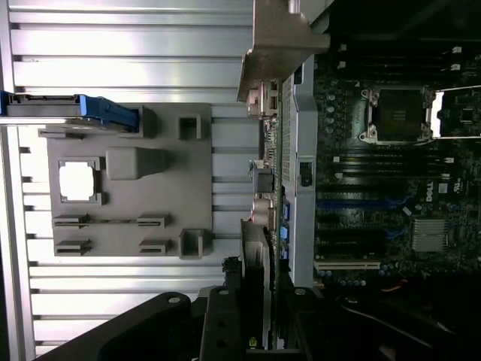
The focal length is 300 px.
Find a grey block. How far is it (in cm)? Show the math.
Position in the image: (129, 163)
Edge pixels: (136, 147), (136, 179)
Size in pixels = 179 - 147 = 32 px
True size ≈ 2.8 cm
Distance from the camera = focal length × true size / size in pixels = 300 × 2.8 / 32 = 26.2 cm
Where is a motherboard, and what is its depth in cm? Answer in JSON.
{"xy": [398, 167], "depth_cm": 39.0}
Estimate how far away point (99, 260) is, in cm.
41.9
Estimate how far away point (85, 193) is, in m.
0.39
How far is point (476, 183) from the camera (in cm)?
39.6
